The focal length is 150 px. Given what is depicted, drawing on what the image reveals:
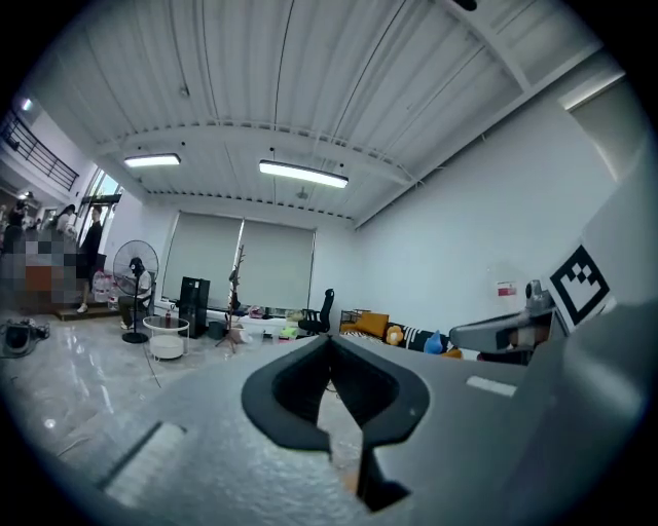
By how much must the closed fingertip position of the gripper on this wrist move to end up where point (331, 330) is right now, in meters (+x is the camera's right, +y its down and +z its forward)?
(0.086, 1.460, 3.223)

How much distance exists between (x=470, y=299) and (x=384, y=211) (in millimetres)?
2220

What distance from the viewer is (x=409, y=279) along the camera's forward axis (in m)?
2.03

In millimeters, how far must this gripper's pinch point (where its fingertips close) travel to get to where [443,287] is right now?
1900

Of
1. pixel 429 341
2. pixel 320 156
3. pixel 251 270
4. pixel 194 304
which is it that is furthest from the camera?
pixel 251 270

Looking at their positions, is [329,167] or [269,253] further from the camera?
[269,253]

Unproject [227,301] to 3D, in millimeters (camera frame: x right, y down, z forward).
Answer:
(-2141, 834, 2983)

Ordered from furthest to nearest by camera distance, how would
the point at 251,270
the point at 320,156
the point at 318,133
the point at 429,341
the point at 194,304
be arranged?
the point at 251,270
the point at 194,304
the point at 320,156
the point at 318,133
the point at 429,341

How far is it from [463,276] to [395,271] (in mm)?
1115

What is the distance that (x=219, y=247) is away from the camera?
311.7 centimetres

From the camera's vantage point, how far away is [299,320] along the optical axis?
3094 mm

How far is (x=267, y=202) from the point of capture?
11.215 feet

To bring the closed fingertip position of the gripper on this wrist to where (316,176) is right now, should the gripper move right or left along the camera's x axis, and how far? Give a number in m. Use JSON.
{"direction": "left", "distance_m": 0.165}

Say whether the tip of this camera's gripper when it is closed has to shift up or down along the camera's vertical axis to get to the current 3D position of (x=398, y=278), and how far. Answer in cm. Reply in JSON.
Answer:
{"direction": "down", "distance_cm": 19.4}

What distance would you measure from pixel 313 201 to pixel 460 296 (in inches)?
121.91

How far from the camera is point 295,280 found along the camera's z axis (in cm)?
347.0

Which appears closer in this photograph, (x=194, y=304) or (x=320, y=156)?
(x=320, y=156)

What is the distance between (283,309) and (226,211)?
2626 mm

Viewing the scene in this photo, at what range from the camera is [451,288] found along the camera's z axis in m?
1.40

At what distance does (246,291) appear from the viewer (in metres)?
3.14

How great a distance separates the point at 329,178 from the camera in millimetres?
2038

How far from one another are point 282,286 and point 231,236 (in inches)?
64.20

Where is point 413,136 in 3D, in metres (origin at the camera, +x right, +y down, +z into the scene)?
(1.022, -1.504, 1.406)

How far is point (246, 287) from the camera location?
10.340ft

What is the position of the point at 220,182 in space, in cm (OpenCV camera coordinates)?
(-215.8, -163.3, 259.4)

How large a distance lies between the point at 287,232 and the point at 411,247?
2683mm
